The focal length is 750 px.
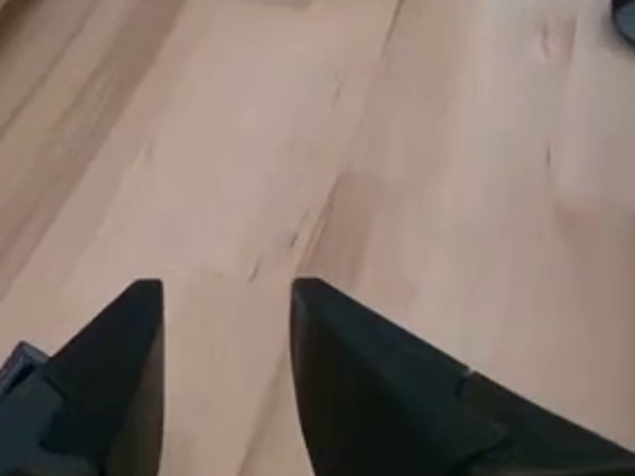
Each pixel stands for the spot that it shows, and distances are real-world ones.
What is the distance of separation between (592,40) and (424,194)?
0.148 m

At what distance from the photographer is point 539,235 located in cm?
34.6

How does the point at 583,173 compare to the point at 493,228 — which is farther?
the point at 583,173

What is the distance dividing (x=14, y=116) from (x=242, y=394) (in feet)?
0.598

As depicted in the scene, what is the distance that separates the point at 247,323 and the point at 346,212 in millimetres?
71

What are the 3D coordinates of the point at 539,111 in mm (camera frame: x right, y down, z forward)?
(106, -63, 389)

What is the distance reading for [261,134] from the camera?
362 millimetres

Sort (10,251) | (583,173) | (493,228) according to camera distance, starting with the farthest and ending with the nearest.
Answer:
(583,173) → (493,228) → (10,251)

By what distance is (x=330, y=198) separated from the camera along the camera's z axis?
34.3 centimetres

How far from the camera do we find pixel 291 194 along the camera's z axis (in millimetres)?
343

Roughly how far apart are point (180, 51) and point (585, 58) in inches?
8.28

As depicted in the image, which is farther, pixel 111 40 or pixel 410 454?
pixel 111 40

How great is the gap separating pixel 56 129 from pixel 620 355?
0.857 ft

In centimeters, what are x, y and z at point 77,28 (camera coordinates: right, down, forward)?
(-13.2, -11.6, 39.1)

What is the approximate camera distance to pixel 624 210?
1.177ft

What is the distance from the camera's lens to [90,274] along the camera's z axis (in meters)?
0.306

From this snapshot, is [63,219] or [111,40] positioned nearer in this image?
[63,219]

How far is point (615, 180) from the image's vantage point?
0.368 m

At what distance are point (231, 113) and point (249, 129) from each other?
0.55 inches

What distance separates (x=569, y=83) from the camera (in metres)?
0.403

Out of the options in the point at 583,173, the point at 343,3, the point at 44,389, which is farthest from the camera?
the point at 343,3

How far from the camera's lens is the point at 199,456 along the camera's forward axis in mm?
271

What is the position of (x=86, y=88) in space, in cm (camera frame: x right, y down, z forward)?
(-11.9, -7.7, 36.7)
